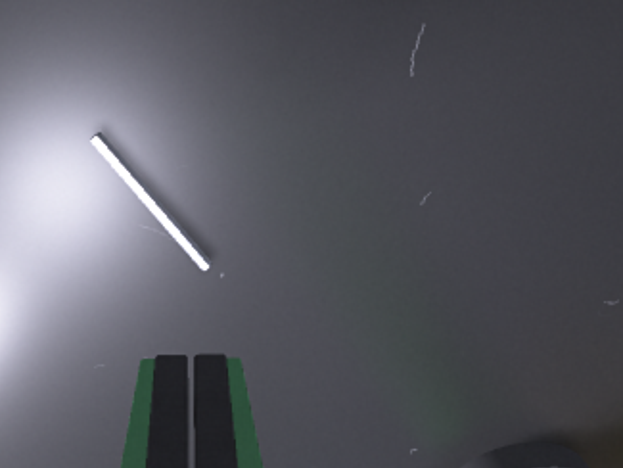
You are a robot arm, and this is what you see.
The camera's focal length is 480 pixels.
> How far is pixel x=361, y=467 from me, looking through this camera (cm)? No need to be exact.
Approx. 32 centimeters.
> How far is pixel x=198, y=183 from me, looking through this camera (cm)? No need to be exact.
Approx. 21 centimeters.
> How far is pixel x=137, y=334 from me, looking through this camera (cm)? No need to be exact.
Approx. 24 centimeters.
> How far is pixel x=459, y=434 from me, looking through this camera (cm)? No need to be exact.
Approx. 32 centimeters.
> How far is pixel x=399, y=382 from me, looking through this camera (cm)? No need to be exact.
Approx. 29 centimeters.
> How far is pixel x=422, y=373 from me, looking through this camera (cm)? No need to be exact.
Approx. 29 centimeters.
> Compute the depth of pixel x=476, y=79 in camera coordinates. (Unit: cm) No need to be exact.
Approx. 21 centimeters.
